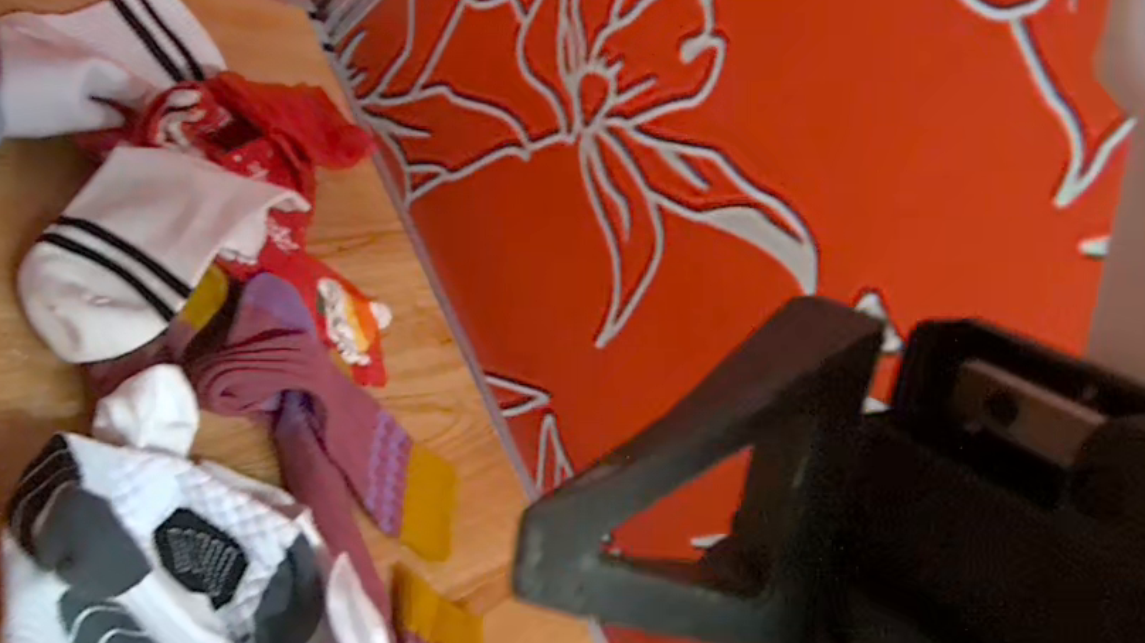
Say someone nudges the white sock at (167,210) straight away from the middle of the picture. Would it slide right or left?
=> Left
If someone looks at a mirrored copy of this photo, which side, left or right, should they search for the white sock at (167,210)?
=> Right
